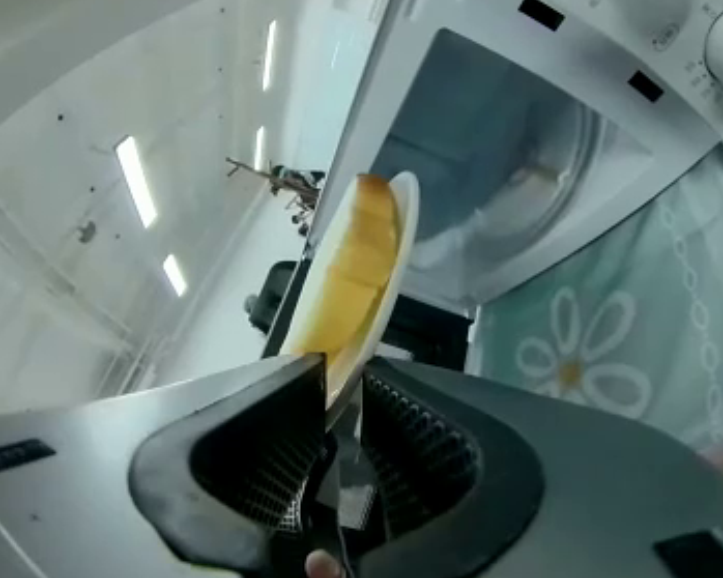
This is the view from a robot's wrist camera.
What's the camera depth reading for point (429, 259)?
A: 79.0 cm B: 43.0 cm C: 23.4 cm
B
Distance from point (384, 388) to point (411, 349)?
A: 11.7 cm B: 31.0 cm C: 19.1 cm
B
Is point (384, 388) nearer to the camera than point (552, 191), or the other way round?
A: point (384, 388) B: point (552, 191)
A
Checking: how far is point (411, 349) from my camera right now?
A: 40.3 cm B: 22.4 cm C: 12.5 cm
A
